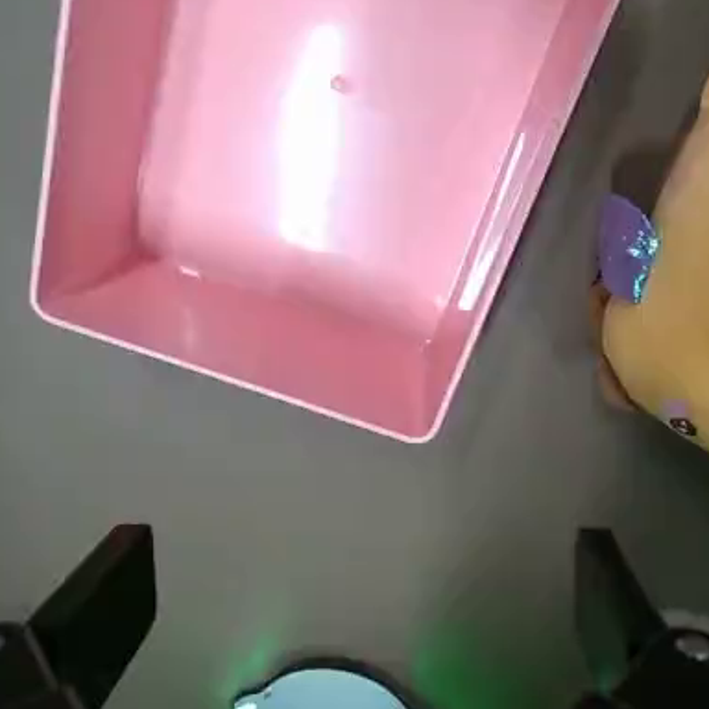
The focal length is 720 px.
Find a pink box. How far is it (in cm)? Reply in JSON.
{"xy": [324, 56], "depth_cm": 42.1}
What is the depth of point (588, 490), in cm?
53.1
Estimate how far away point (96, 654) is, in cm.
11.5
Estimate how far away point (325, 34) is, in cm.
41.6
